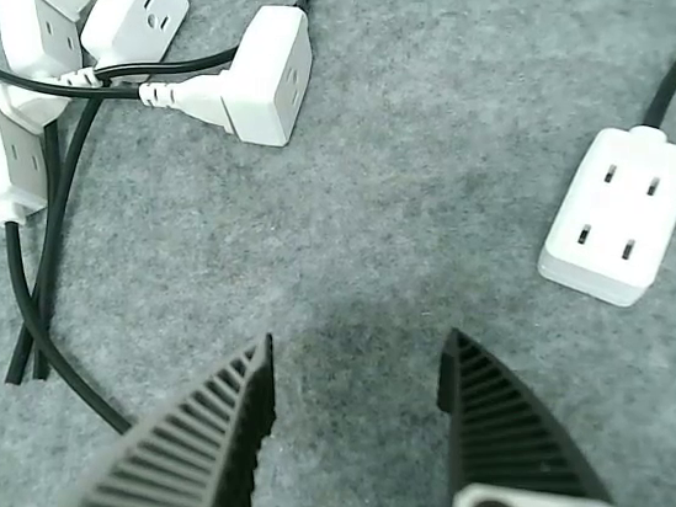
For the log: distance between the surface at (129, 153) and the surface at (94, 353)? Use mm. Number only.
87

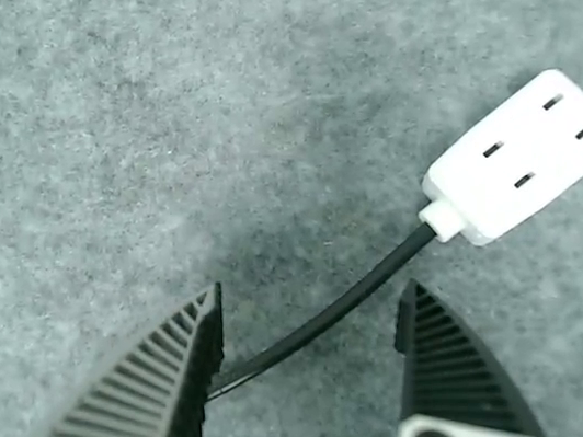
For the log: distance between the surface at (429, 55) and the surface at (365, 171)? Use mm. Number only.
49

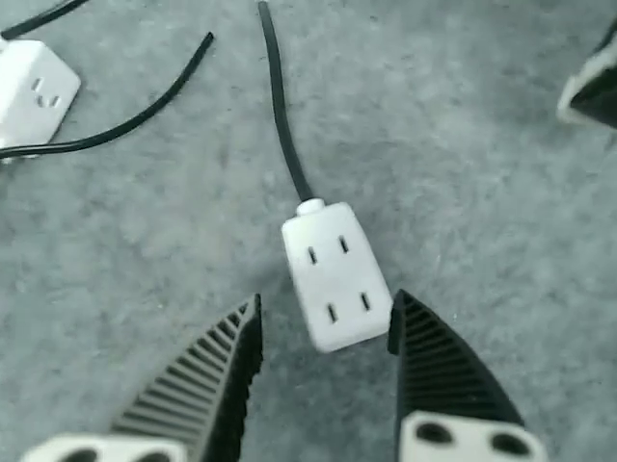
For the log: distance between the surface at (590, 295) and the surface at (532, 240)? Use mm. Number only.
28

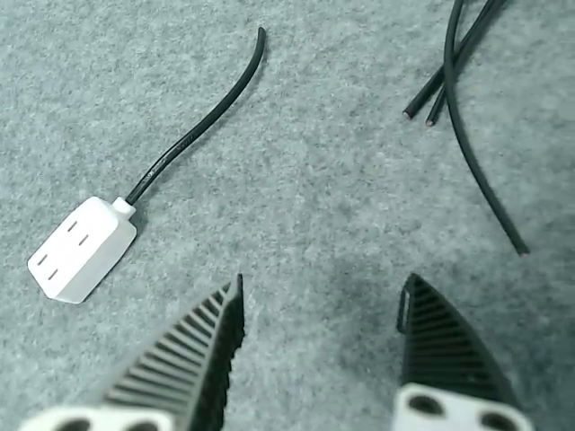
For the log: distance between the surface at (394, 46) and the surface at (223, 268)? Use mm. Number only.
137

